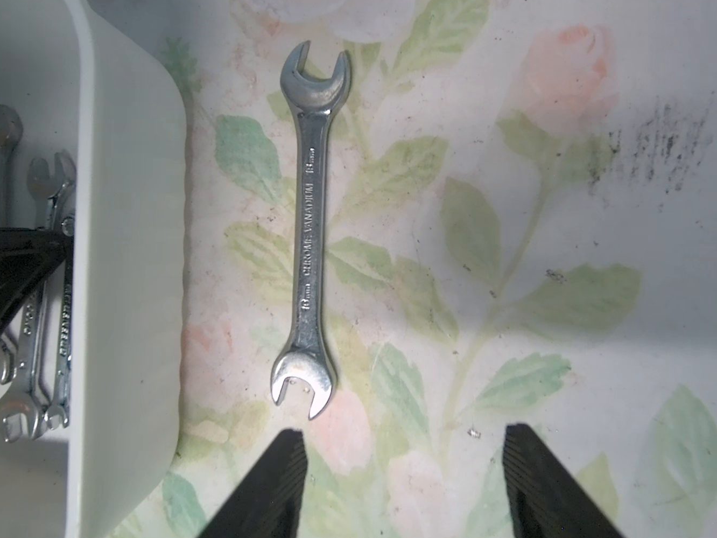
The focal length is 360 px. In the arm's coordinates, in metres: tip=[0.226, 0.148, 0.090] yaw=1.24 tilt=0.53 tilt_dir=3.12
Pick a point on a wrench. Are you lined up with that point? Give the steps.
Wrench: pixel (316, 99)
Going straight down, the gripper lands at: (424, 350)
Offset right in the picture: about -0.053 m
Offset up in the picture: about 0.115 m
Picture right, in the arm's axes = (cos(yaw), sin(yaw)) = (cos(1.24), sin(1.24)) = (0.325, 0.946)
Picture up, in the arm's axes = (-sin(yaw), cos(yaw)) = (-0.946, 0.325)
Move = offset right * picture right + offset up * picture up = -0.053 * (0.325, 0.946) + 0.115 * (-0.946, 0.325) = (-0.126, -0.013) m
New position = tip + move = (0.226, 0.148) + (-0.126, -0.013) = (0.100, 0.135) m
Length of the move = sqrt((-0.126)^2 + (-0.013)^2) = 0.127 m
Lined up (within 0.02 m)? 0.127 >= 0.02, so no
